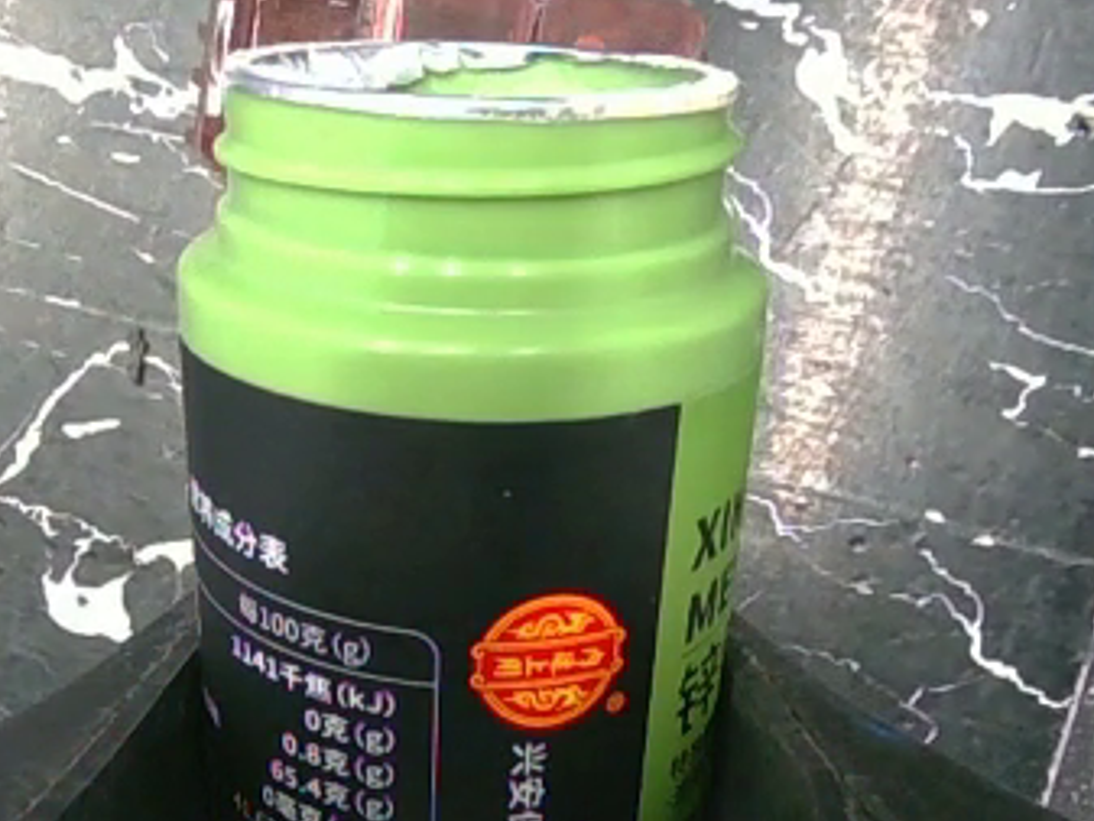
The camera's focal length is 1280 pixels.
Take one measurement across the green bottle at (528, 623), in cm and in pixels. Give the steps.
Physical span: about 4.4 cm
Edges: (202, 623), (725, 623)
Apparent span = 725 - 202 = 523 px
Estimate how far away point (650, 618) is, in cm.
9.9
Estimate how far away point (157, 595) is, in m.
0.25
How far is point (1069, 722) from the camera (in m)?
0.25
